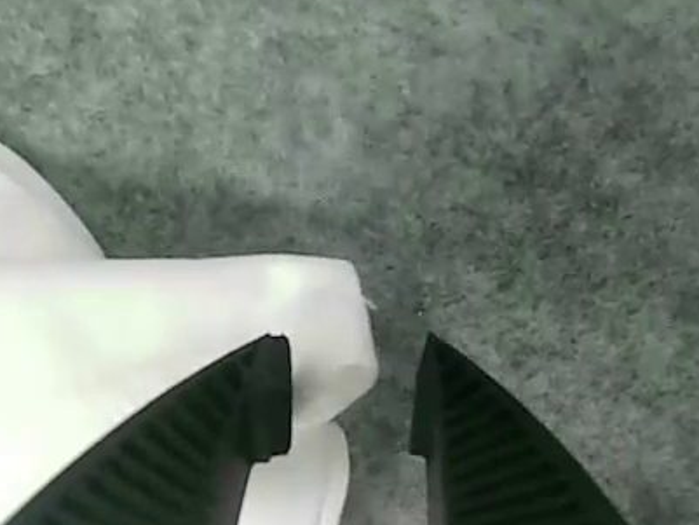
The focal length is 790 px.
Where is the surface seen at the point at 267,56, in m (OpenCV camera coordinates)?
(-0.015, -0.037, 0.141)

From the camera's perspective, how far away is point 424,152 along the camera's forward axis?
0.146m

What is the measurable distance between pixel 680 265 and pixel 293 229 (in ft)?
0.240

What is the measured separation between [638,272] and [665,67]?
0.038 meters

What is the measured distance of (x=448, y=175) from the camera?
14.7cm

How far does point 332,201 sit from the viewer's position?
148 mm

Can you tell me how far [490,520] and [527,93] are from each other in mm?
81

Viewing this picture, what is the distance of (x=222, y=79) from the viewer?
142 mm

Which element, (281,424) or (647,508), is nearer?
(281,424)

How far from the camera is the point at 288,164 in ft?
0.479

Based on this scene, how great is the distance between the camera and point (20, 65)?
0.461 feet

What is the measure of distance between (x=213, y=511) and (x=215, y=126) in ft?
0.241

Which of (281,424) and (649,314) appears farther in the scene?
(649,314)

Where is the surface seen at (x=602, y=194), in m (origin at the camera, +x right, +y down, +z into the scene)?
(0.047, -0.013, 0.148)

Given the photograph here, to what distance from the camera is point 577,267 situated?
15.2 centimetres

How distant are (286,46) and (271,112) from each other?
0.012 meters

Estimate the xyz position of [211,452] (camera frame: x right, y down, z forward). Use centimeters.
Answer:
(-1.8, 2.5, 10.4)

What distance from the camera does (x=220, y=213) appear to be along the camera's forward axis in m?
0.149

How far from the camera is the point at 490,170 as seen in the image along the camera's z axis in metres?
0.147
